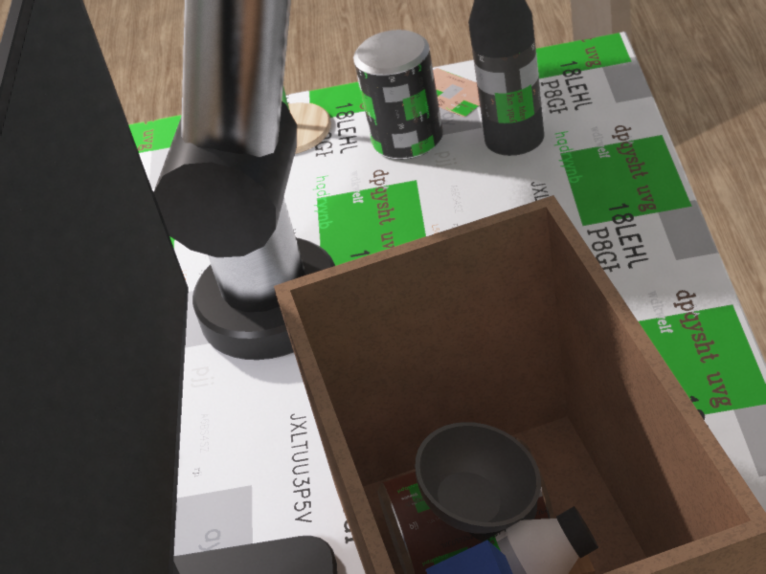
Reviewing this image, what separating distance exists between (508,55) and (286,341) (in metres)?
0.34

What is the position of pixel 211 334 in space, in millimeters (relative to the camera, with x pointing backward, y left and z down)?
(-1125, 150, 41)

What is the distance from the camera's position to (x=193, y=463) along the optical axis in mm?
1052

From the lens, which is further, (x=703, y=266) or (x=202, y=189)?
(x=703, y=266)

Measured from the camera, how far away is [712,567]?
0.67 meters

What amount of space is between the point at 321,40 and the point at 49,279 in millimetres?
2206

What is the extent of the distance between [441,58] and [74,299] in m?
2.05

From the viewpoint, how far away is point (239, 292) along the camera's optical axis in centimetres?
110.5

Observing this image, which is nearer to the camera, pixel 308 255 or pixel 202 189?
pixel 202 189

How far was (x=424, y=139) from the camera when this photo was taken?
1.28 meters

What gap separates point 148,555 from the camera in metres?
0.75

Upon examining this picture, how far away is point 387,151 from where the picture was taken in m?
1.29

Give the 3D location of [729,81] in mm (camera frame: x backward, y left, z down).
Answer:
(-2452, -656, -389)

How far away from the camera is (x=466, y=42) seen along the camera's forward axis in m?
2.70

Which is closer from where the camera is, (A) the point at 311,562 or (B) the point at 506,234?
(B) the point at 506,234

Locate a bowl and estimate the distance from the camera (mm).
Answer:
(477, 477), 867 mm

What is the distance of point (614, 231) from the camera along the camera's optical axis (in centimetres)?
117.1

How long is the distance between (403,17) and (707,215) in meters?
0.92
